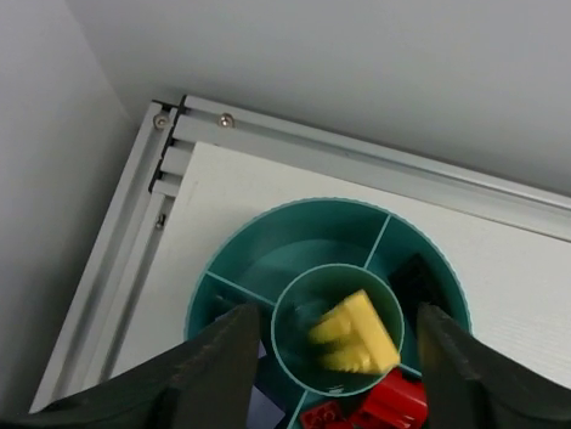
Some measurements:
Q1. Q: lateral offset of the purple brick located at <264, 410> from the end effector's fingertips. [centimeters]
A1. 4.5 centimeters left

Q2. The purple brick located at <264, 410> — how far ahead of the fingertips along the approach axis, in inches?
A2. 0.9 inches

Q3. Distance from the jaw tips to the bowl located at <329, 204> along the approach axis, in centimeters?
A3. 11.2 centimeters

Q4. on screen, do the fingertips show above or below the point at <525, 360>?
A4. above

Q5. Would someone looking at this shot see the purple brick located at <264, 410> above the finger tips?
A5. no

